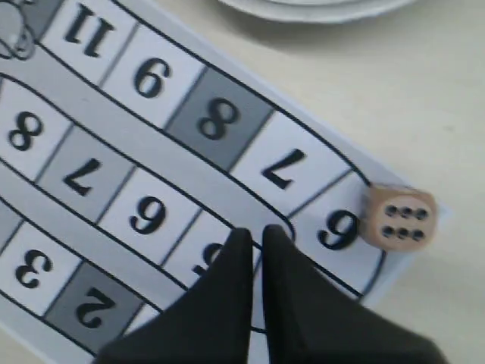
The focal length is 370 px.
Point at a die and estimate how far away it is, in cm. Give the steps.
Pixel: (398, 217)
Edge pixels: (394, 250), (406, 188)
Apparent size = sqrt((406 - 394)^2 + (250 - 188)^2) = 63 px
Actual size: about 2.9 cm
Distance = focal length * actual size / apparent size = 370 * 2.9 / 63 = 17.0 cm
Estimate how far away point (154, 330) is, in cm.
6.2
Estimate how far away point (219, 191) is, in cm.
21.2
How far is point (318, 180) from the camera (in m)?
0.204
